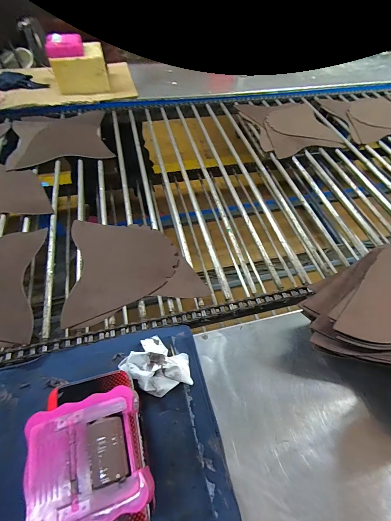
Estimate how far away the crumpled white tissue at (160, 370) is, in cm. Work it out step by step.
Edges: (141, 340), (190, 385)
Physical size ~ 10.4 cm
Apparent size = sqrt((190 - 141)**2 + (385 - 340)**2) = 67 px
Focal length ~ 260 px
Depth = focal length * physical size / apparent size = 260 * 10.4 / 67 = 40.4 cm
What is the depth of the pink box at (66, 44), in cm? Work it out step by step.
Edges: (44, 46), (83, 44)
Physical size ~ 12.5 cm
Apparent size = sqrt((83 - 44)**2 + (46 - 44)**2) = 39 px
Depth = focal length * physical size / apparent size = 260 * 12.5 / 39 = 83.3 cm
